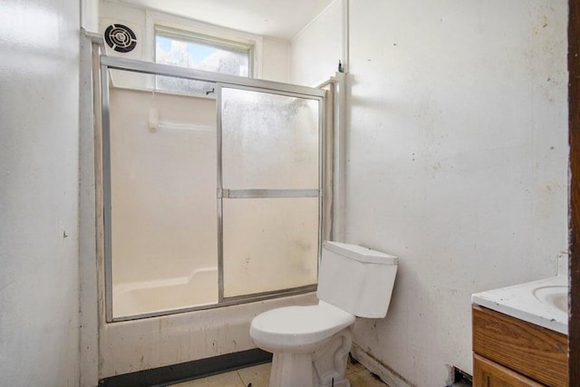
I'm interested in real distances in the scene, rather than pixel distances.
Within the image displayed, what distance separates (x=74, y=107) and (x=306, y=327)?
1588 mm

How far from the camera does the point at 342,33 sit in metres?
2.15

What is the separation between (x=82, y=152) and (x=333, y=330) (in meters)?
1.61

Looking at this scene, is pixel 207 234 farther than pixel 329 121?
Yes

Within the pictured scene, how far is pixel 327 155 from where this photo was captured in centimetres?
221

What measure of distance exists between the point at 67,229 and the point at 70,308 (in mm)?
377

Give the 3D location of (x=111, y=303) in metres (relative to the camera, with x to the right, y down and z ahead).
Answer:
(-1.01, 0.62, 1.68)

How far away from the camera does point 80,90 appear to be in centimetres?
155

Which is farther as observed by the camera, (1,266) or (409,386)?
(409,386)

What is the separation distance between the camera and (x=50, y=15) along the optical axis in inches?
41.1

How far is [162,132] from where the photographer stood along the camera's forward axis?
8.63ft

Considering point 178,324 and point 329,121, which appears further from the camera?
point 329,121

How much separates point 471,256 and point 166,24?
283cm

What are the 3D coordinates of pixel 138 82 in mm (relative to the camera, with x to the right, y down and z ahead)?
(-1257, -915, 2469)

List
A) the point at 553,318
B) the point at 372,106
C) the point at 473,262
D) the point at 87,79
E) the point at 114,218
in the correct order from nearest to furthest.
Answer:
the point at 553,318 → the point at 473,262 → the point at 87,79 → the point at 372,106 → the point at 114,218

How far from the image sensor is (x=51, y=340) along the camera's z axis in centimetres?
108

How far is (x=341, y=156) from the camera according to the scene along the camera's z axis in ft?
7.02

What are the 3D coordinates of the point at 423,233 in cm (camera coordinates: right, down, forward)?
(69, 21, 154)

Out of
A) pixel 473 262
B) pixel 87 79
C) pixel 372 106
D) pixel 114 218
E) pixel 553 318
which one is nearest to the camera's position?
pixel 553 318

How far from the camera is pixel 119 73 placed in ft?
7.95

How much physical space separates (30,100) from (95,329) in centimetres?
127

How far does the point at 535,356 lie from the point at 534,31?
1086 mm

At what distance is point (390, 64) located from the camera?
5.69ft
